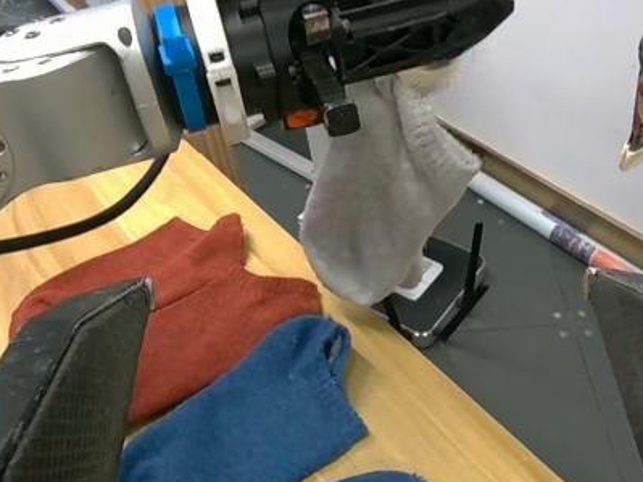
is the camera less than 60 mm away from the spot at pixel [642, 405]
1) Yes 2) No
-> 2
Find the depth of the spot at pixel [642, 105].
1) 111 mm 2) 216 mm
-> 2
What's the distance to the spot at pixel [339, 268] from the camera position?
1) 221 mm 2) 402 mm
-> 2
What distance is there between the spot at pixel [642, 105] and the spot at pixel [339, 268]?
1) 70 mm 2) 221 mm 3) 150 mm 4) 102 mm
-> 2
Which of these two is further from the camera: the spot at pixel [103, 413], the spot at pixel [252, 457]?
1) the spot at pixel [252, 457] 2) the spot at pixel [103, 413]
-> 1
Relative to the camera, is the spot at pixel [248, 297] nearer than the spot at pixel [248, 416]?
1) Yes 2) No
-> 2
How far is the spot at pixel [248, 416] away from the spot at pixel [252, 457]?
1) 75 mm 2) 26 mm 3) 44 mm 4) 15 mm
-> 2
